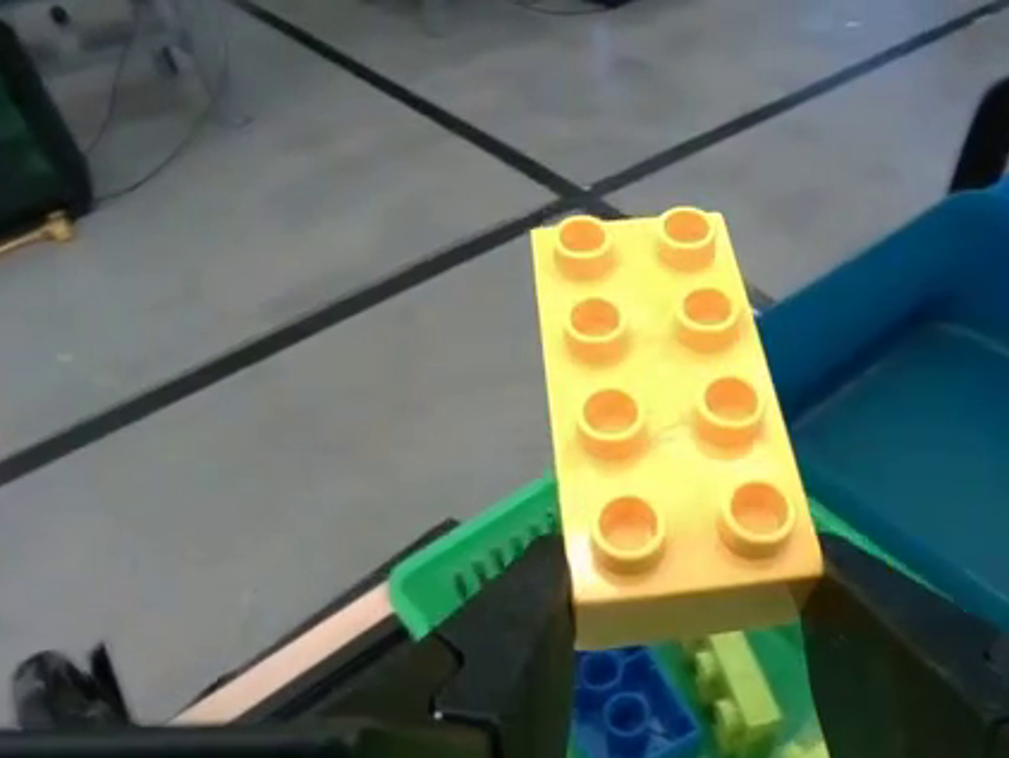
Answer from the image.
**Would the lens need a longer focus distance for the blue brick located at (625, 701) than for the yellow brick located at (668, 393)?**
yes

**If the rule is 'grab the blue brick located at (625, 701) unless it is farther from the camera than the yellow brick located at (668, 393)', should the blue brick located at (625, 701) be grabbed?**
no

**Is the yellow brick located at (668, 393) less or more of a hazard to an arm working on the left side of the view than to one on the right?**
less

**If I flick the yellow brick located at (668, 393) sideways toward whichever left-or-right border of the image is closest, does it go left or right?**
right

